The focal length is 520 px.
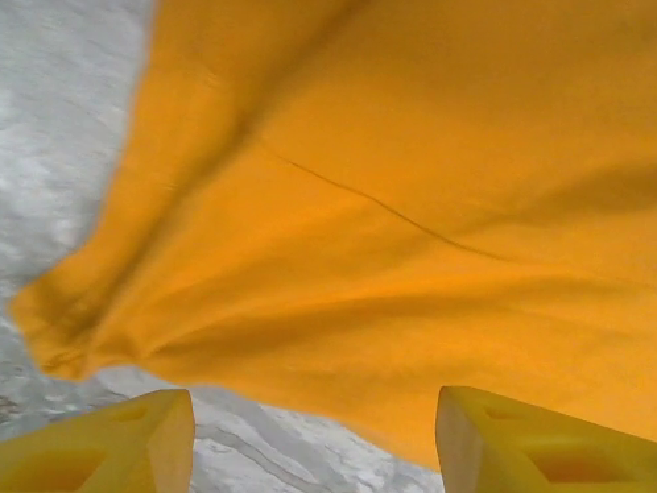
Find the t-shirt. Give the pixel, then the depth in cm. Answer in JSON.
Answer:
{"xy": [430, 169], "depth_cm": 16.9}

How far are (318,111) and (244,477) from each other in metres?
0.161

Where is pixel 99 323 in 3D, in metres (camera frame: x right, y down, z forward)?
(-0.084, 0.028, 0.186)

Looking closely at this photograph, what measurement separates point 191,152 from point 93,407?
120mm

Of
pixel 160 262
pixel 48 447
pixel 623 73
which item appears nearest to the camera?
pixel 48 447

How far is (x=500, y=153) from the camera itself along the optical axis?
166 millimetres

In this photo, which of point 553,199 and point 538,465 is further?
point 553,199

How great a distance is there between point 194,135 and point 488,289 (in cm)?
11.3

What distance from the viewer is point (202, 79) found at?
161 millimetres

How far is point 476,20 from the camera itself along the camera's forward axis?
0.154 meters

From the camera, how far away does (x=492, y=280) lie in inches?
7.04

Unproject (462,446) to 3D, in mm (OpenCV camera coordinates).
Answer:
(20, 30, 81)

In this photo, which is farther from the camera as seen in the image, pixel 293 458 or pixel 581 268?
pixel 293 458

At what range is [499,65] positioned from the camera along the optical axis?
0.520 feet

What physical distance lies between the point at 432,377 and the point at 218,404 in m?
0.086

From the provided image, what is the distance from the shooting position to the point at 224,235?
0.591ft

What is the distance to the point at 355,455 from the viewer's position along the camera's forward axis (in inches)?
8.77

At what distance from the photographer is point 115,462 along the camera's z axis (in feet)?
0.216
